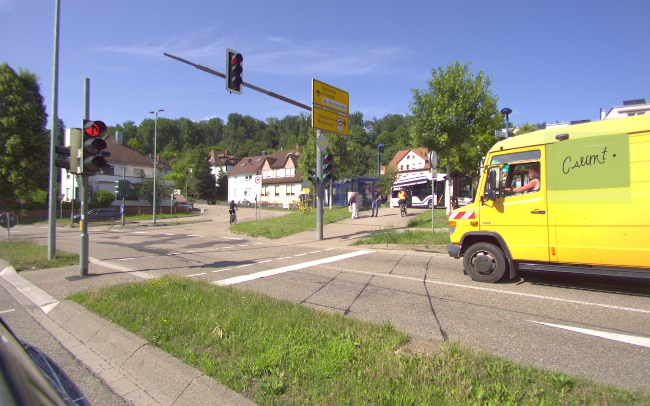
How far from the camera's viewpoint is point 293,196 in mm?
60167

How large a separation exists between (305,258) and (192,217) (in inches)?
1719

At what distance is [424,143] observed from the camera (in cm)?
1683

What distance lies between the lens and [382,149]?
92.2 ft

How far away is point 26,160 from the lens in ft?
125

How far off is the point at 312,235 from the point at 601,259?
1216 centimetres

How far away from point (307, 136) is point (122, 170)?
117 ft

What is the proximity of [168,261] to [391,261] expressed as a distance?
21.4ft

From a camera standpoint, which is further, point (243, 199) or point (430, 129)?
point (243, 199)

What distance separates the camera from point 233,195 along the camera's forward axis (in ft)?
229

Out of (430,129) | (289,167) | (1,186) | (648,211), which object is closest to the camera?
(648,211)

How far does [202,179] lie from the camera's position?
79.2 m

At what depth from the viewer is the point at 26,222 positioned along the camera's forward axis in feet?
120

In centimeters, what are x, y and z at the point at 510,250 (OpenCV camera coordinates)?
(352, 87, 647)

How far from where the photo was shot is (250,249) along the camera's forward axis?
12956 mm

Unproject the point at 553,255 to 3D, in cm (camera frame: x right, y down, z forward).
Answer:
(376, 85, 565)

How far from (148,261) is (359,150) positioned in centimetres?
2018

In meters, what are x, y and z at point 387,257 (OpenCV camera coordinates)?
(1.82, 1.54, 9.90)

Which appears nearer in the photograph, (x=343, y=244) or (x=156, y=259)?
(x=156, y=259)

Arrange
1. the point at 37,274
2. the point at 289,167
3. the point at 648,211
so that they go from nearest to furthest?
the point at 648,211 < the point at 37,274 < the point at 289,167

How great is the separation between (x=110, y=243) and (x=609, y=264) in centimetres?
1872

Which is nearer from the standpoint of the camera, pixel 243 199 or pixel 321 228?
pixel 321 228

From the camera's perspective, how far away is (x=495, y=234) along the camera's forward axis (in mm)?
6155
